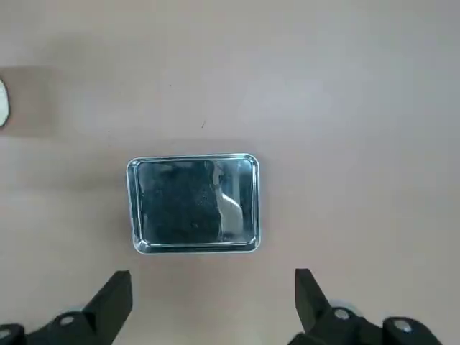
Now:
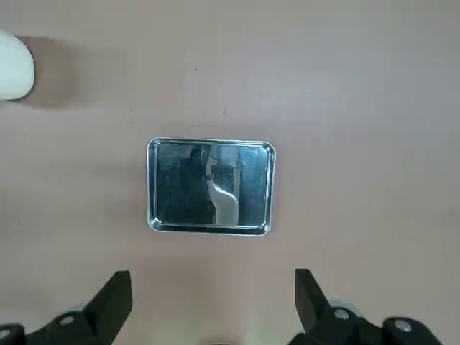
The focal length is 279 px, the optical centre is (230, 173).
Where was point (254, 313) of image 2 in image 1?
[252, 331]
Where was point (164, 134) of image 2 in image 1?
[143, 154]
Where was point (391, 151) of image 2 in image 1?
[381, 153]
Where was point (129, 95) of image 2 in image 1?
[106, 116]
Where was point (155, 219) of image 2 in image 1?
[141, 241]
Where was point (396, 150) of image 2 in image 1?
[386, 152]
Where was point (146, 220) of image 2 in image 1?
[132, 243]
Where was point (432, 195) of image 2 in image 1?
[430, 196]
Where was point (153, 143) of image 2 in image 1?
[132, 164]
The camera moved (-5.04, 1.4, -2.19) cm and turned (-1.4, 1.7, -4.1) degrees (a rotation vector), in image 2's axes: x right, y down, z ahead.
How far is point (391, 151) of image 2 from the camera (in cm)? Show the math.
In image 1: (381, 153)
Lens distortion: small
Without the rotation = (381, 153) rotated by (1.4, -1.7, 4.1) degrees = (372, 157)
Shift in x = 372 - 391 = -19 px
Pixels from centre = 372 - 230 = 142 px
Depth = (focal length · move right - pixels from centre · move ahead) / shift = (279 · (-5.04) - 142 · (-2.19)) / (-19) = (-1406.16 - (-310.98)) / (-19) = -1095.18 / (-19) = 57.6 cm
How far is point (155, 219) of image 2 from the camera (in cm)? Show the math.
In image 1: (141, 241)
Lens distortion: small
Without the rotation = (141, 241) rotated by (1.4, -1.7, 4.1) degrees = (128, 228)
Shift in x = 128 - 155 = -27 px
Pixels from centre = 128 - 230 = -102 px
Depth = (focal length · move right - pixels from centre · move ahead) / shift = (279 · (-5.04) - (-102) · (-2.19)) / (-27) = (-1406.16 - 223.38) / (-27) = -1629.54 / (-27) = 60.4 cm
